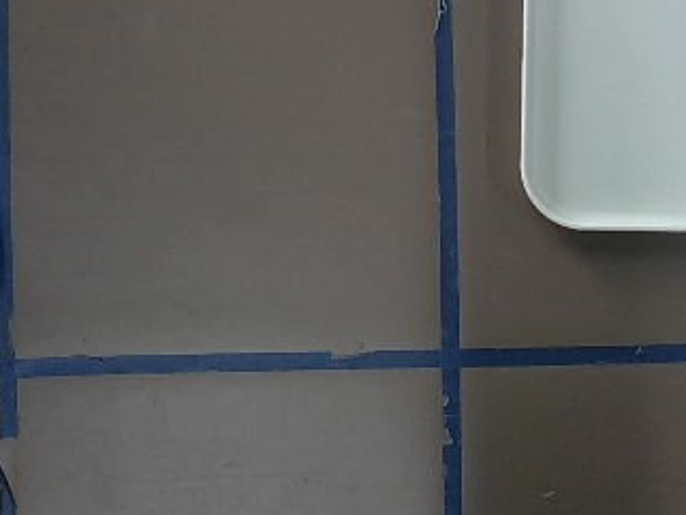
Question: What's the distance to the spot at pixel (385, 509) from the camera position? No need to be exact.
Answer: 53cm

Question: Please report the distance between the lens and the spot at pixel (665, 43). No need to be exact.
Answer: 52cm

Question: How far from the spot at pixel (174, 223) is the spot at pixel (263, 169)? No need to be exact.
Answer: 6cm

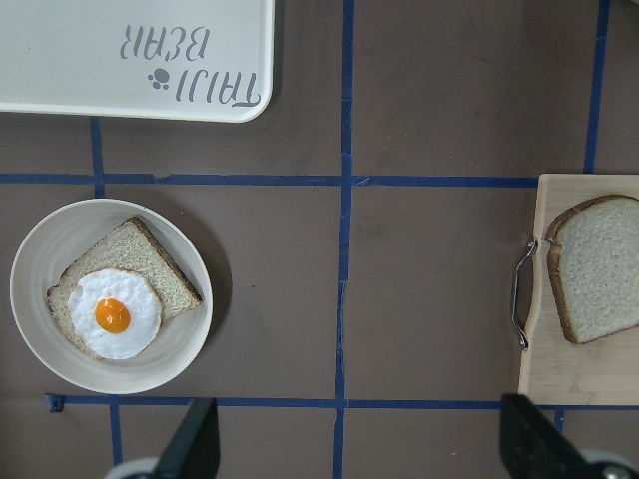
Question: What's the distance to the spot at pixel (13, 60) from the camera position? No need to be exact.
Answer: 43cm

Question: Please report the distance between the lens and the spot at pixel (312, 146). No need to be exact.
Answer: 45cm

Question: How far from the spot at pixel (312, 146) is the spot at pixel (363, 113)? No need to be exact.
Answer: 6cm

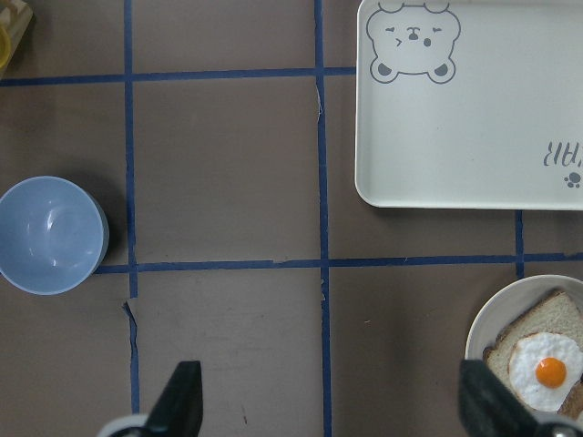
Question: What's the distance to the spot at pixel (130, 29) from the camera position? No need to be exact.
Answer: 53cm

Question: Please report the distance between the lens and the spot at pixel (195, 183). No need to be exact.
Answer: 53cm

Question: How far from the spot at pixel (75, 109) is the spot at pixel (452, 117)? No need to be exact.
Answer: 47cm

